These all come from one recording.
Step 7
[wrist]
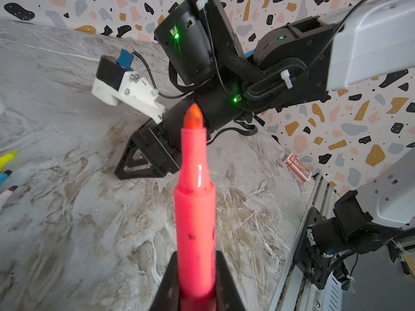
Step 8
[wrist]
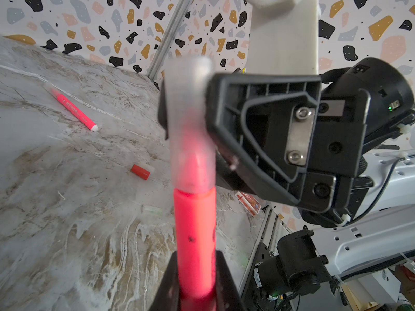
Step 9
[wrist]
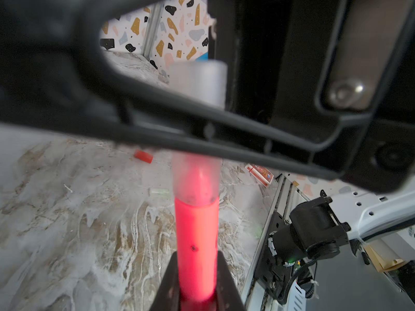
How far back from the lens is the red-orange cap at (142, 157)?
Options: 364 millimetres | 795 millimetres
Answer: 364 millimetres
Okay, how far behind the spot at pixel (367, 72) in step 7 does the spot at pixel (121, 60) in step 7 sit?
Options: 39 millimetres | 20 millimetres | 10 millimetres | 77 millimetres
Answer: 39 millimetres
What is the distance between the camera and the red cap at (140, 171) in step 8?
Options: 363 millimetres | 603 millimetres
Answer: 363 millimetres
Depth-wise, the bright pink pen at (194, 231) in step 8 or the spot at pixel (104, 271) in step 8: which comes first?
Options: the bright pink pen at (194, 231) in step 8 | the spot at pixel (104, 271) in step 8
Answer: the bright pink pen at (194, 231) in step 8
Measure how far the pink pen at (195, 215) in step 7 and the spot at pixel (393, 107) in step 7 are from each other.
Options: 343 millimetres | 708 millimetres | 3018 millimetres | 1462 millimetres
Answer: 708 millimetres
